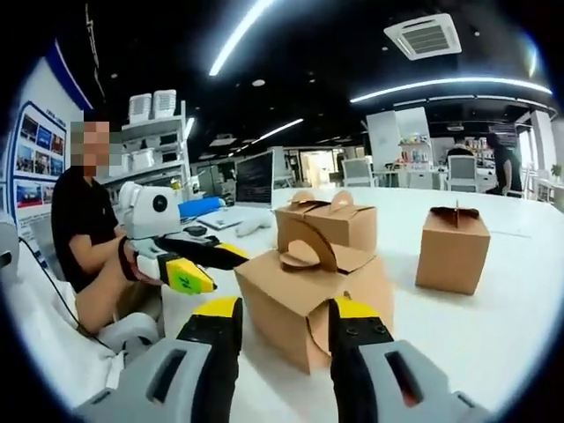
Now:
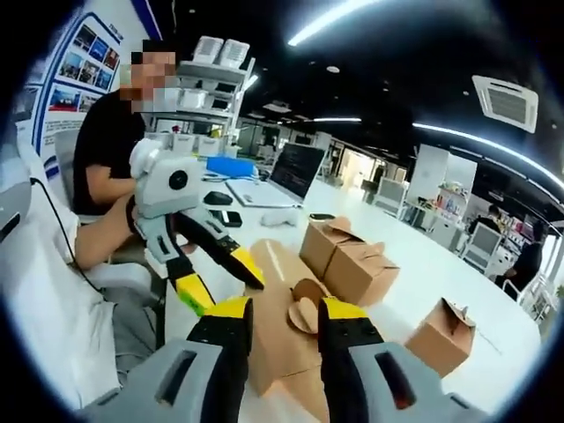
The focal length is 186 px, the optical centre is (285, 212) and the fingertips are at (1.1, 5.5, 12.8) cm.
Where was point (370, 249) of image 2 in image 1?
[336, 203]
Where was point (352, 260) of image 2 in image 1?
[323, 217]
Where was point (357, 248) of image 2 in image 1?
[325, 208]
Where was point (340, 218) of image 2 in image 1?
[301, 192]
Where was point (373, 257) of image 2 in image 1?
[343, 209]
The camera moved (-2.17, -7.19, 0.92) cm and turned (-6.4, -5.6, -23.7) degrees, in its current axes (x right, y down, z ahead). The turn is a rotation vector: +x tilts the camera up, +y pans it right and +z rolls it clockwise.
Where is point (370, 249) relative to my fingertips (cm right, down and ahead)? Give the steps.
Match in image 1: (336, 203)
Lens distortion: too large to triangulate
Depth by eye ≈ 29.0 cm
Right of the camera ≈ 14.6 cm
Down from the camera ≈ 6.4 cm
Offset = (right, down, depth) - fingertips = (14.6, 6.4, 29.0) - (1.1, 5.5, 12.8) = (13.5, 0.9, 16.2) cm
Between the fingers? no
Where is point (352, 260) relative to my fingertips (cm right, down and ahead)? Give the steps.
Match in image 1: (323, 217)
Lens distortion: too large to triangulate
Depth by eye ≈ 28.1 cm
Right of the camera ≈ 11.0 cm
Down from the camera ≈ 7.8 cm
Offset = (right, down, depth) - fingertips = (11.0, 7.8, 28.1) - (1.1, 5.5, 12.8) = (9.9, 2.3, 15.3) cm
Between the fingers? no
